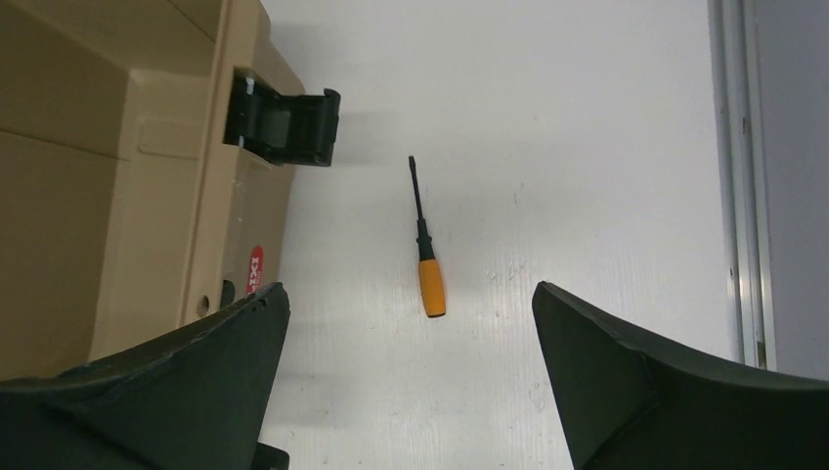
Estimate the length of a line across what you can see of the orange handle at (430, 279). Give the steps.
Physical size ~ 5.5 cm
Edge pixels: (428, 259), (435, 317)
Size in pixels = sqrt((435 - 428)**2 + (317 - 259)**2) = 58 px
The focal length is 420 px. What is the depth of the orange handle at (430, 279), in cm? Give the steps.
Depth = focal length * physical size / size in pixels = 420 * 5.5 / 58 = 39.8 cm
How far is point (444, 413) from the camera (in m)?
0.415
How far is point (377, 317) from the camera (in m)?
0.424
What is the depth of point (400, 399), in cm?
42.0
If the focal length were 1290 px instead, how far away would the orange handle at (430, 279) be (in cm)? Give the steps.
Depth = focal length * physical size / size in pixels = 1290 * 5.5 / 58 = 122.3 cm
